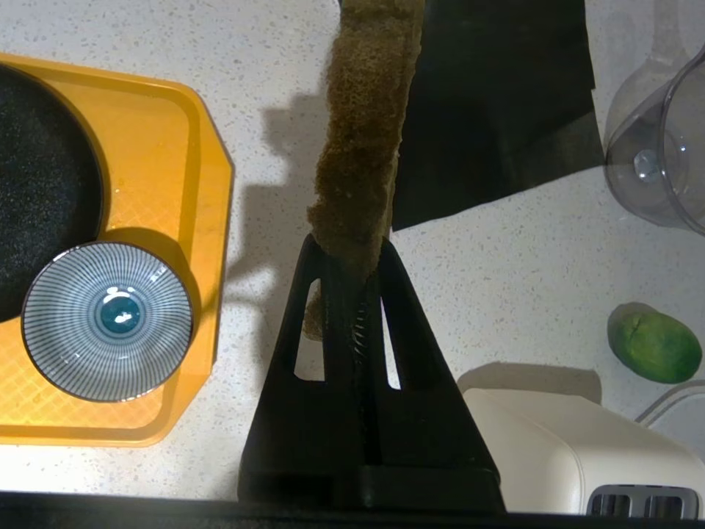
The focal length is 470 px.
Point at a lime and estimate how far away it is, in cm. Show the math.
Location: (653, 344)
Endpoints: (638, 374), (667, 315)
Size in the image = sqrt((667 - 638)^2 + (374 - 315)^2) = 66 px
True size ≈ 6.3 cm
Distance = focal length * true size / size in the image = 470 * 6.3 / 66 = 44.9 cm
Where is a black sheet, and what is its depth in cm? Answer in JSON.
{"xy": [489, 103], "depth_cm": 45.4}
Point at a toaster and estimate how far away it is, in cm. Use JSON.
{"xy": [585, 448], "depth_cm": 30.9}
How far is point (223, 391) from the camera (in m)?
0.415
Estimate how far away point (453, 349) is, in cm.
45.6
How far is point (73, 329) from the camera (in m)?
0.366
